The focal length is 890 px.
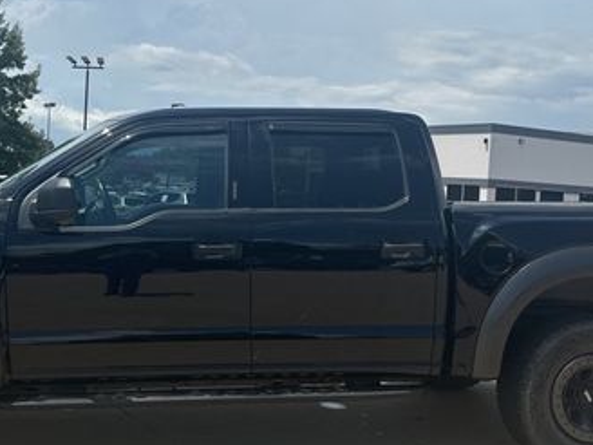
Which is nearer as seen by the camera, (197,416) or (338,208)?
(338,208)

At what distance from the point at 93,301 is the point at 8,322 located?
17.4 inches

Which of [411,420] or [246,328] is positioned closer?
[246,328]

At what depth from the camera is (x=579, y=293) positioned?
5.27 m

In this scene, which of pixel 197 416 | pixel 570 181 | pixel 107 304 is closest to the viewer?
pixel 107 304

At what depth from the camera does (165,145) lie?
15.8ft

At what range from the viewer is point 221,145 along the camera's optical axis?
4.87 metres

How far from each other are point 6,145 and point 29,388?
125 feet

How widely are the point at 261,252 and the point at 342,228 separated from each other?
0.46 metres

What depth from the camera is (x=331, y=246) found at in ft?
15.6

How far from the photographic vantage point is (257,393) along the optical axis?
4.84 metres

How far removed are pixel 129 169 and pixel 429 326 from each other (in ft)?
6.00

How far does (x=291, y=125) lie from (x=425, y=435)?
221cm

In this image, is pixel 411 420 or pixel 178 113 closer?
pixel 178 113

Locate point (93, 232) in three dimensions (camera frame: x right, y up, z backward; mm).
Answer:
(-1045, -52, -4543)

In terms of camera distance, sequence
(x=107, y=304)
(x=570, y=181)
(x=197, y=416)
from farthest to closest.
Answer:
(x=570, y=181), (x=197, y=416), (x=107, y=304)

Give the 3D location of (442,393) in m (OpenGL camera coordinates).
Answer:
(1.06, -1.25, -6.76)

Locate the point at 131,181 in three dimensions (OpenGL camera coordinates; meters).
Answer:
(-0.89, 0.22, -4.76)

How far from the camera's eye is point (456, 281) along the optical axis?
4.93m

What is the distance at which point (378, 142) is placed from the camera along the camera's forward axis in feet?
16.5

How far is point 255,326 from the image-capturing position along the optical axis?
4714 millimetres

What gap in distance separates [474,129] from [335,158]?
138 feet

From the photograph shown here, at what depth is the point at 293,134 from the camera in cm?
494
